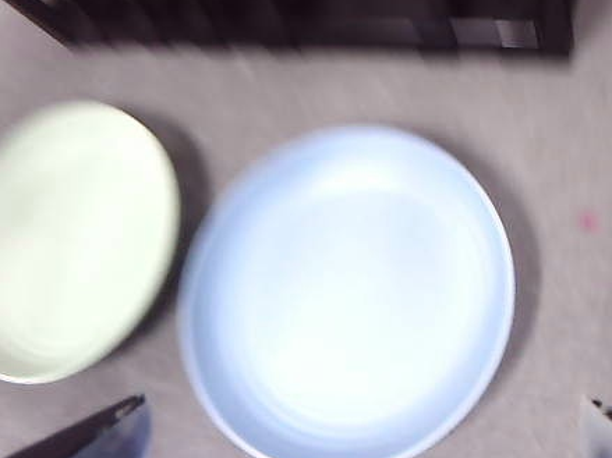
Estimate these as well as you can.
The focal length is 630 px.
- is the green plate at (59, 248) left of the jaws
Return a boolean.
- True
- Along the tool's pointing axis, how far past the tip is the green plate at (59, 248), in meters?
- Approx. 0.326m.
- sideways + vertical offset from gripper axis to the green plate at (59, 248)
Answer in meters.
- Left 0.232m; down 0.065m.
